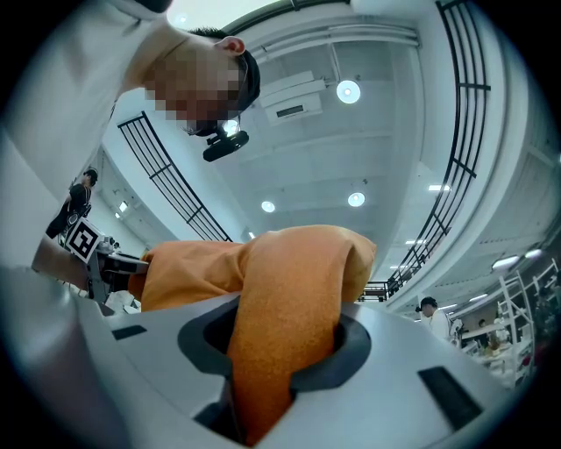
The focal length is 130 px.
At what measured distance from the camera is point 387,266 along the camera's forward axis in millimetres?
6367

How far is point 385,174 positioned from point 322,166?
7.636 feet

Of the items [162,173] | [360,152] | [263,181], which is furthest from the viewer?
[263,181]

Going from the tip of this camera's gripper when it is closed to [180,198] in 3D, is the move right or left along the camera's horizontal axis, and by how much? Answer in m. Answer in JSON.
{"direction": "left", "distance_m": 2.711}

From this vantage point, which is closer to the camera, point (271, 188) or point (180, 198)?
point (180, 198)

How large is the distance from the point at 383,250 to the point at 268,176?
600.0 centimetres

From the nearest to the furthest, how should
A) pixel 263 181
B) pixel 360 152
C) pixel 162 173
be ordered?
pixel 162 173
pixel 360 152
pixel 263 181

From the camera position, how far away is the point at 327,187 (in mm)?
4877

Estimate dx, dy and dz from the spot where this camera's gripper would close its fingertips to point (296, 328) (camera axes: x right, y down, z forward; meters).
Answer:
(0.030, 0.076, 0.036)

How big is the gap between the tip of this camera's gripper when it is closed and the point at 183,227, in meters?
3.89

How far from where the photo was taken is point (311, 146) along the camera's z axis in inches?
155.27

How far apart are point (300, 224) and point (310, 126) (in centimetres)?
434.8

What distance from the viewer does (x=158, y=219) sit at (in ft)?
8.12

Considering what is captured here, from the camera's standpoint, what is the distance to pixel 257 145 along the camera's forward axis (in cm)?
429.5

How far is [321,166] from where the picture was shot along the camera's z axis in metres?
4.35

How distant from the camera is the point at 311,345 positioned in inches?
5.51

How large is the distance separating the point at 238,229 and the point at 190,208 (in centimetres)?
250.5

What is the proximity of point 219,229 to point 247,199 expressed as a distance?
2.09m

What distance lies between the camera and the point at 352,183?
445.1 cm

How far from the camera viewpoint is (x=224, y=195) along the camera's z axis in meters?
4.93

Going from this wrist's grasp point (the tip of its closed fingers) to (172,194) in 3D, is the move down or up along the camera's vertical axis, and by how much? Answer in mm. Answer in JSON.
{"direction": "up", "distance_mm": 902}

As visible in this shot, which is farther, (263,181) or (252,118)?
(263,181)

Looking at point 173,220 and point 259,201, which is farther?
point 259,201

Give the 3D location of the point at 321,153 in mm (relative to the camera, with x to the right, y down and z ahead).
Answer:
(1444, -2472, 4012)

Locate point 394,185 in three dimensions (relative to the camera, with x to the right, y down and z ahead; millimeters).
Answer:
(3918, -1388, 3543)

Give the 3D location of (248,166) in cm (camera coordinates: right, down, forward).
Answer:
(-119.9, -242.2, 498.6)

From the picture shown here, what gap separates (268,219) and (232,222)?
85.68 inches
